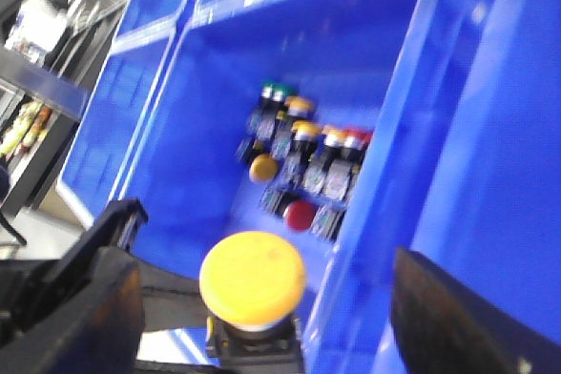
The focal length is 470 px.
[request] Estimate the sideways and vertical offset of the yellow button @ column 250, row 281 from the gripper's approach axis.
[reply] left 0.5 cm, down 2.5 cm
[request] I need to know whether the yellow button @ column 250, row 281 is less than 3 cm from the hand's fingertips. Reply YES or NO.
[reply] NO
